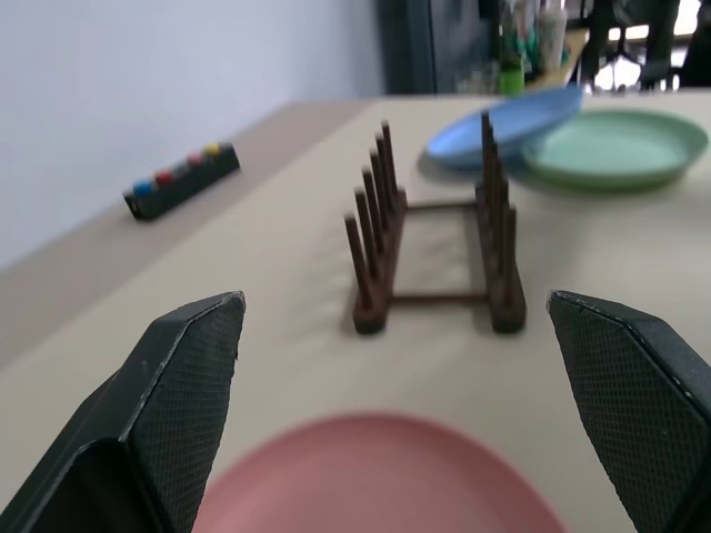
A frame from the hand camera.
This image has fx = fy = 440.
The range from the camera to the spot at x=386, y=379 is 28.6 cm.
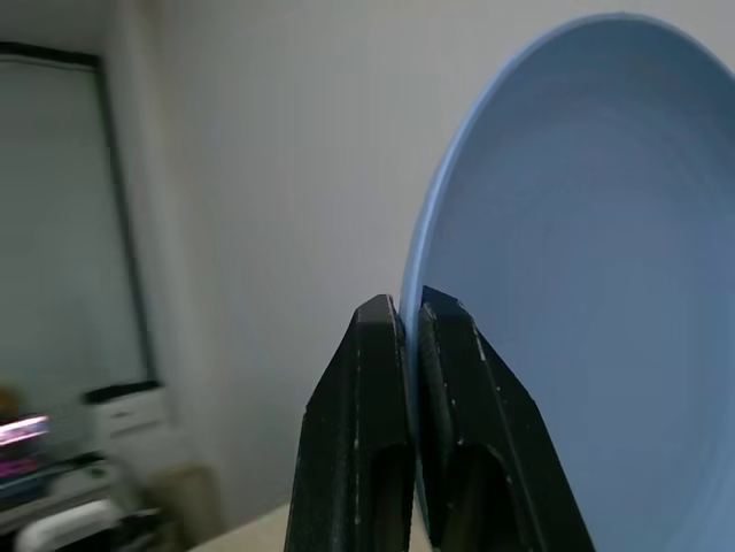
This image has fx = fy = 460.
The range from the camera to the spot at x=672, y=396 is 15.0 cm.
